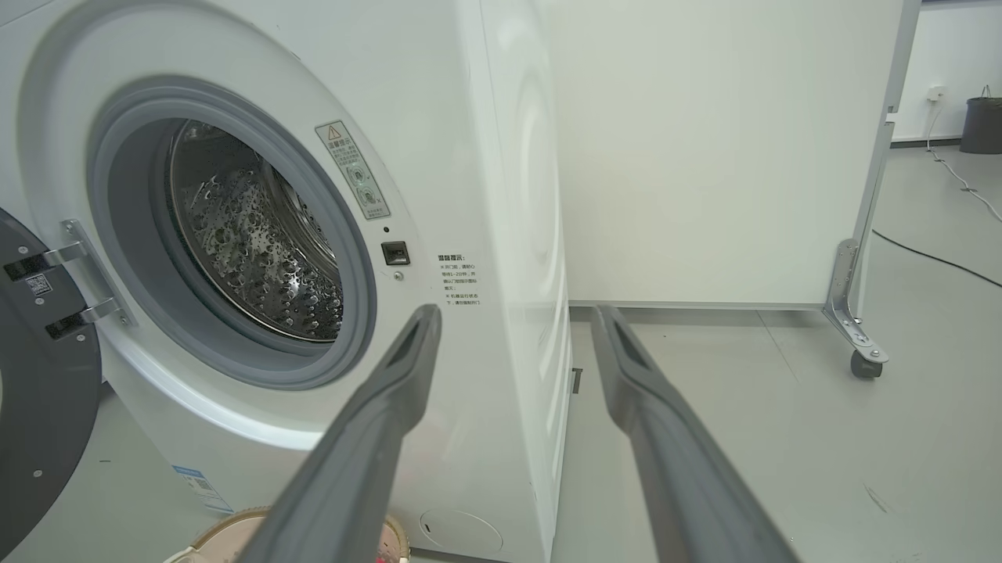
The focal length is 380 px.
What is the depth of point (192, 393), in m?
0.449
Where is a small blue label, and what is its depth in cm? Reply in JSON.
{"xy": [192, 475], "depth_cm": 53.6}
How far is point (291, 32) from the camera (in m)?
0.229
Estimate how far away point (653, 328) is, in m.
0.895
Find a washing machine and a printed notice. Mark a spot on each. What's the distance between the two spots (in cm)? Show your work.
Washing machine: pixel (279, 157), depth ≈ 27.9 cm
Printed notice: pixel (460, 282), depth ≈ 28.2 cm
Difference in the image plane ≈ 16.0 cm
Depth difference = 28.2 - 27.9 = 0.3 cm
Total distance = √(difference in the image plane² + depth difference²) = √(16.0² + 0.3²) = 16.0 cm
